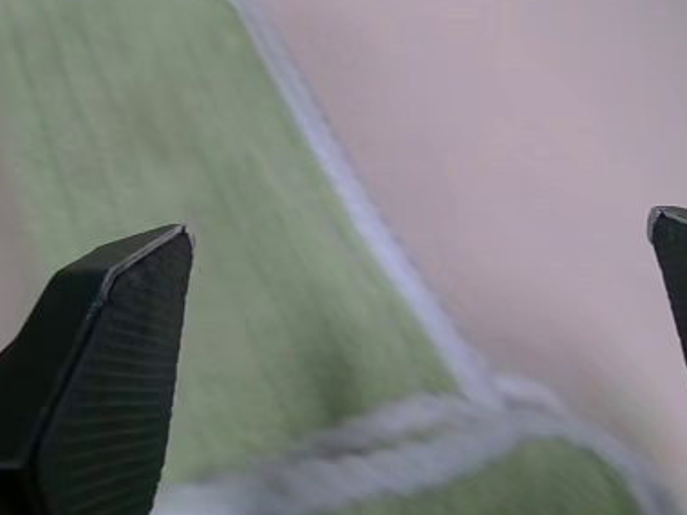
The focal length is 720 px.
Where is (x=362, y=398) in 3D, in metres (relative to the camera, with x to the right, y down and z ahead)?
(0.005, 0.037, 0.192)

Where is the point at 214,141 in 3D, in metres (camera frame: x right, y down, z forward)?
(-0.044, -0.040, 0.243)

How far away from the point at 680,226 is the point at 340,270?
0.441 feet

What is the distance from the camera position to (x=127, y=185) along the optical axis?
224 mm

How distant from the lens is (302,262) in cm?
21.9

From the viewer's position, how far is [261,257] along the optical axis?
218 mm

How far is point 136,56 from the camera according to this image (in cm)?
26.3

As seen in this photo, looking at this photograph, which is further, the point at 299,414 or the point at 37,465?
the point at 299,414

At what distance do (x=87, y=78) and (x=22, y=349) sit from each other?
20.5 cm

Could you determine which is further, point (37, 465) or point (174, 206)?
point (174, 206)

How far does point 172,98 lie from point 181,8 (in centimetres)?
5.7

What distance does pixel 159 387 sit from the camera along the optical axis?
89 millimetres

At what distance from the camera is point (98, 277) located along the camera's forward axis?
0.245ft

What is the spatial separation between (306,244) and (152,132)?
67 mm

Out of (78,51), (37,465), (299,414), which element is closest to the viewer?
(37,465)

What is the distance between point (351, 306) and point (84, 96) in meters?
0.120

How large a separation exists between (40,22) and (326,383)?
17.8 cm

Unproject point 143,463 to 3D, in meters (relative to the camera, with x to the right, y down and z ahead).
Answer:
(-0.022, 0.023, 0.082)

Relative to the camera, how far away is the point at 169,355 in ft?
0.304

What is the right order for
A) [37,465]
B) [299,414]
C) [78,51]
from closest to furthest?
[37,465] → [299,414] → [78,51]

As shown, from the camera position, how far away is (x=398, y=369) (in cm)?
20.1

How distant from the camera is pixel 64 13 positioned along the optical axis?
0.268 metres
